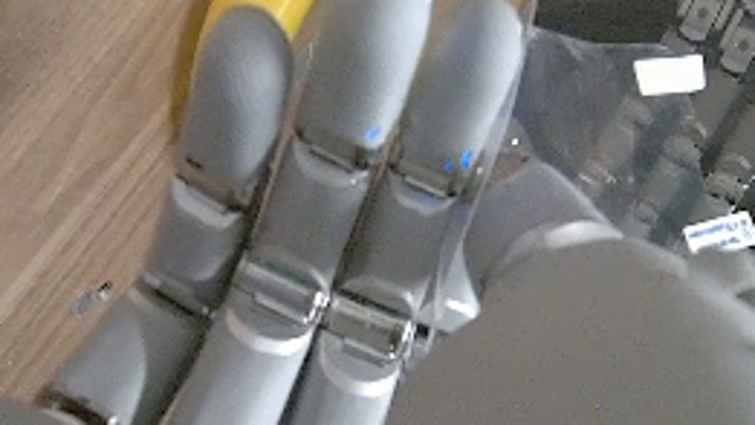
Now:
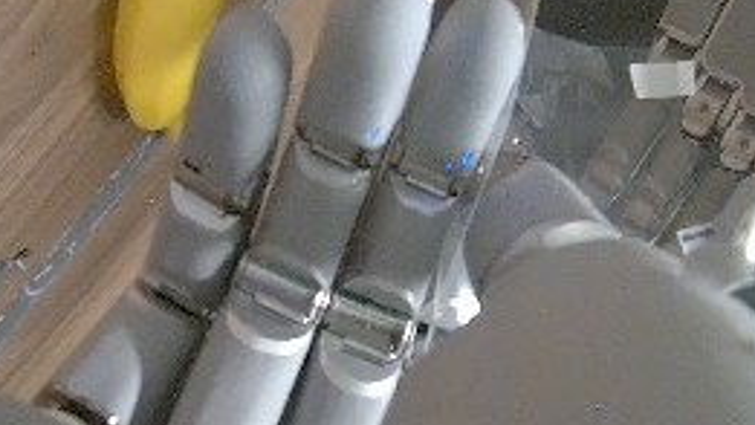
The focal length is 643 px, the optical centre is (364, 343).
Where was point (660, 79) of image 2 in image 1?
moved
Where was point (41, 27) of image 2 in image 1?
[128, 83]
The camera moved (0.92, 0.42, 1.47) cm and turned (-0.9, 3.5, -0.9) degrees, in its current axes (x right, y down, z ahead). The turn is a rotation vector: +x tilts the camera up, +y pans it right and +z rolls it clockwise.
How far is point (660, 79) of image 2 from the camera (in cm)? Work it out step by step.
Match in image 1: it moved, so can't triangulate
Depth by eye ~ 27.2 cm
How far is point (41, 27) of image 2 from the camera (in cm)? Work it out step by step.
Match in image 1: (128, 83)
Lens distortion: small, but non-square pixels can throw off triangulation
Depth by eye ~ 22.6 cm
